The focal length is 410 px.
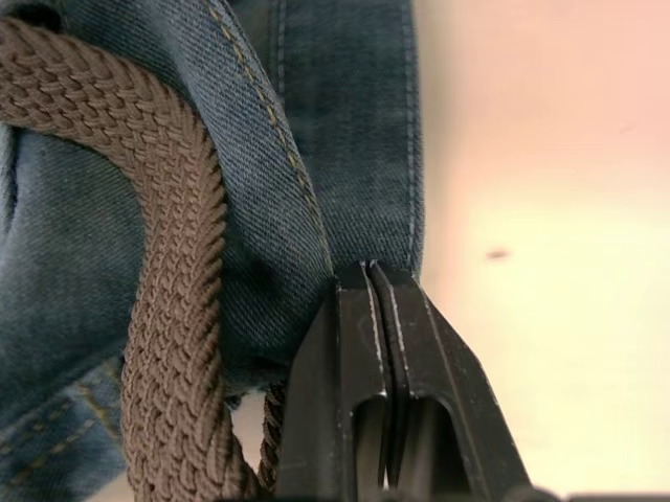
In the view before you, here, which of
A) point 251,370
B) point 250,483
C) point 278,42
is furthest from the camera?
point 278,42

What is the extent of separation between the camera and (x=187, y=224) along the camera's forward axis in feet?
0.28

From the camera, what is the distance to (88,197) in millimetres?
100

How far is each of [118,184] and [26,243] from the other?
2.6 centimetres

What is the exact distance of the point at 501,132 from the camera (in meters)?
0.11

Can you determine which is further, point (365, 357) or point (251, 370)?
point (251, 370)

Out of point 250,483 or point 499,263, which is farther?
point 499,263

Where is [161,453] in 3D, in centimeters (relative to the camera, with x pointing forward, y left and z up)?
(6.4, 2.7, -3.2)

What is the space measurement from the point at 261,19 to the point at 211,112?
4.1 centimetres

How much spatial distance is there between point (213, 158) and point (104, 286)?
0.133 ft

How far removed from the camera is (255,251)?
0.09 metres

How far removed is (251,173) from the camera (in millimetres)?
85

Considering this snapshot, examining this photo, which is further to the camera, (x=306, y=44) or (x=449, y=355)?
(x=306, y=44)

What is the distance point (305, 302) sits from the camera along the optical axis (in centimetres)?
8.5

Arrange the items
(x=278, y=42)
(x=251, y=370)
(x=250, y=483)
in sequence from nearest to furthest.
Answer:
(x=250, y=483) → (x=251, y=370) → (x=278, y=42)

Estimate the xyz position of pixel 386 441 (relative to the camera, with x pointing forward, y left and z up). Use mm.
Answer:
(63, -8, -29)

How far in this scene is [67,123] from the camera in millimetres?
94

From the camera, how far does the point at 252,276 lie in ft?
0.28

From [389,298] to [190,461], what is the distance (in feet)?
0.14

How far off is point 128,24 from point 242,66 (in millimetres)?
34

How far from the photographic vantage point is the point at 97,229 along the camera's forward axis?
99mm

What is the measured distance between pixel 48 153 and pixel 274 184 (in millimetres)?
60

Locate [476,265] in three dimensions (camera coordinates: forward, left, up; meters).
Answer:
(0.102, -0.035, -0.004)
